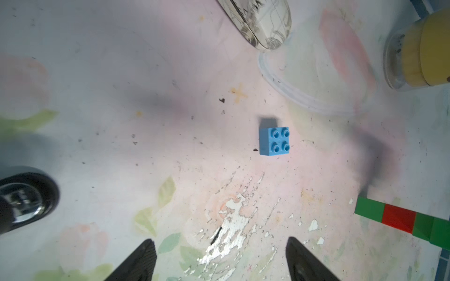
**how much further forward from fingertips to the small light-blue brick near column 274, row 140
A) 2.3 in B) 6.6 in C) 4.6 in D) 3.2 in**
C

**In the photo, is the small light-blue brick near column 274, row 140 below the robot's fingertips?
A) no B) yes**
A

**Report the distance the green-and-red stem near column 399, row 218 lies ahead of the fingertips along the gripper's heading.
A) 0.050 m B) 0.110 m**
B

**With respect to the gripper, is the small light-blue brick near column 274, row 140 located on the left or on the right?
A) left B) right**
B

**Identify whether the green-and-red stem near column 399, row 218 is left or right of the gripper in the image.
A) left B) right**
B

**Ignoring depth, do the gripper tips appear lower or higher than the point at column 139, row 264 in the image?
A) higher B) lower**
A

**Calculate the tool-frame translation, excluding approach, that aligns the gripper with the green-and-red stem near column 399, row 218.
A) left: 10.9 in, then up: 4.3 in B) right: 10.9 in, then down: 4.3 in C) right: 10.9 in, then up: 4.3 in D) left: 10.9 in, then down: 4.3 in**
B

